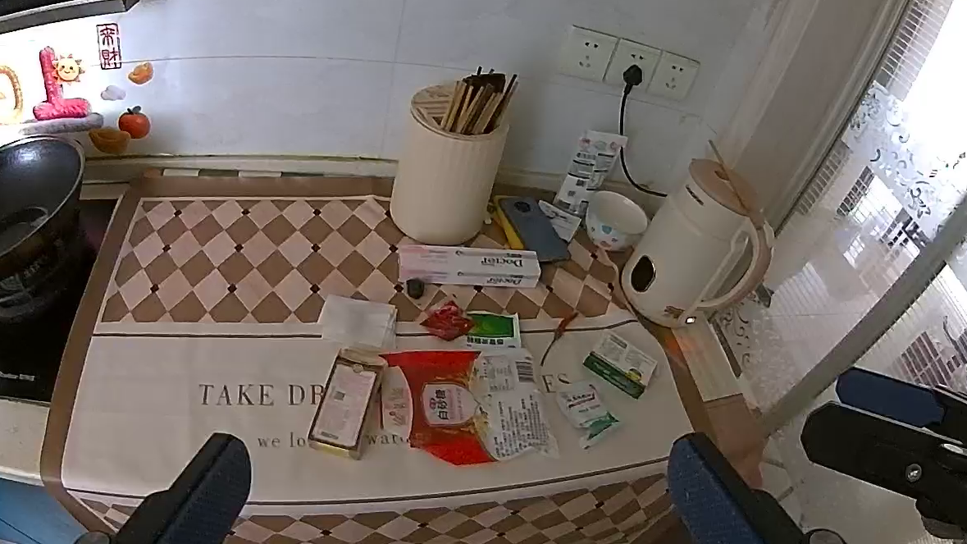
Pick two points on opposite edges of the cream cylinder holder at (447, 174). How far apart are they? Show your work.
Physical size ≈ 13.9 cm
Edges: (400, 157), (494, 177)
Size in the image = sqrt((494 - 400)^2 + (177 - 157)^2) = 96 px
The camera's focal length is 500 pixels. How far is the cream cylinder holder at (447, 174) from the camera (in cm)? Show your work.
Depth = focal length * physical size / size in the image = 500 * 13.9 / 96 = 72.4 cm
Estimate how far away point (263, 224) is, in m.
0.702
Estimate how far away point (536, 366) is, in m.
0.659
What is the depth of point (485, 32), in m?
0.658
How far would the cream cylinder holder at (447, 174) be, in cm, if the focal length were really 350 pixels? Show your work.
Depth = focal length * physical size / size in the image = 350 * 13.9 / 96 = 50.7 cm
